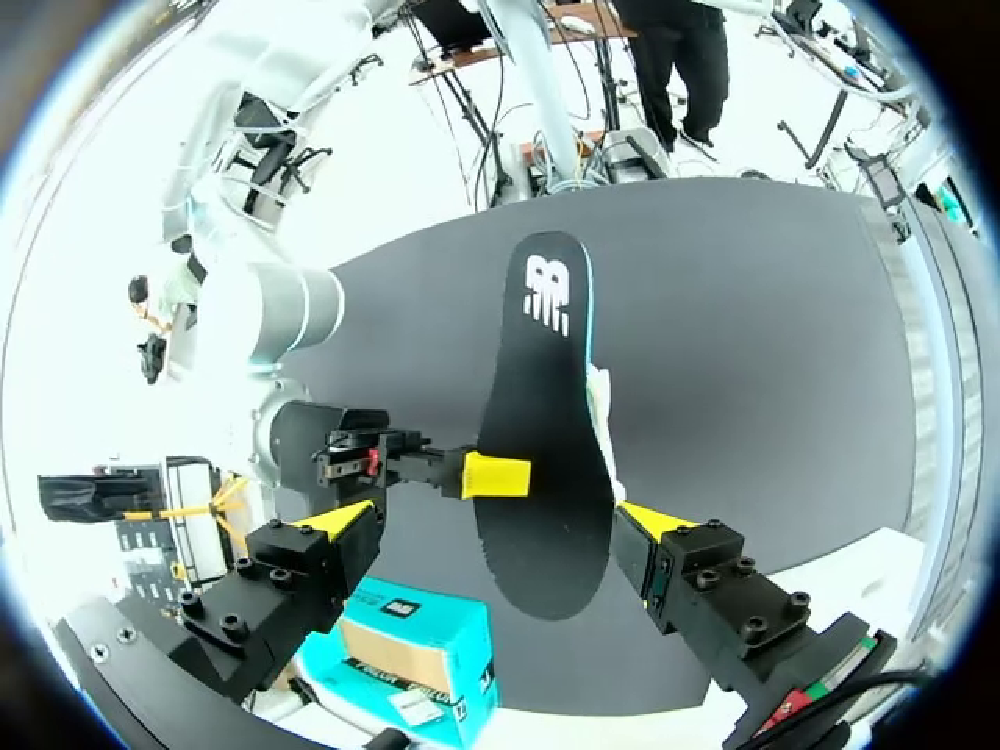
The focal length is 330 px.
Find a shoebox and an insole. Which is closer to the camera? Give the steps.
Shoebox: at (408, 652), depth ≈ 34.8 cm
Insole: at (547, 538), depth ≈ 18.4 cm
Depths: 18.4 < 34.8
Closer to the camera: insole
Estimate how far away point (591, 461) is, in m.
0.182
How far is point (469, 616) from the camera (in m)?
0.426
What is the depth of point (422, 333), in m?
0.567
